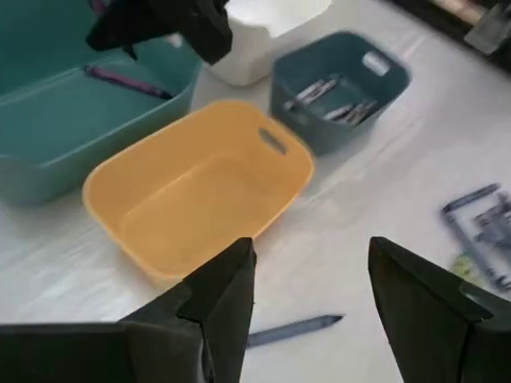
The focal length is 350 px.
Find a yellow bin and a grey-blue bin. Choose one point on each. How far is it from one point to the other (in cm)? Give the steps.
Yellow bin: pixel (199, 185), depth: about 31.2 cm
Grey-blue bin: pixel (340, 75), depth: about 43.7 cm
Gap across the image: about 20.7 cm
Depth gap = 43.7 - 31.2 = 12.5 cm
Distance = sqrt(gap across the image^2 + depth gap^2) = sqrt(20.7^2 + 12.5^2) = 24.2 cm
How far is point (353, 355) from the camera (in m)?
0.261
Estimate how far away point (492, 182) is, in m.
0.426
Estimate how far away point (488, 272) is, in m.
0.344
